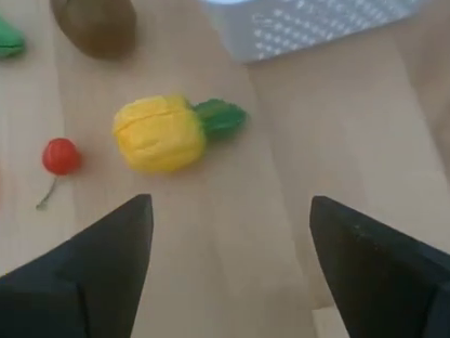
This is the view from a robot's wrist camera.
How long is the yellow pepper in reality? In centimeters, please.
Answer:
7.5 cm
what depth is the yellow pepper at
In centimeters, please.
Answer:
20.3 cm
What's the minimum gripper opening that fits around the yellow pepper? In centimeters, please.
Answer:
4.3 cm
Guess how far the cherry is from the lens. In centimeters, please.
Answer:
24.1 cm
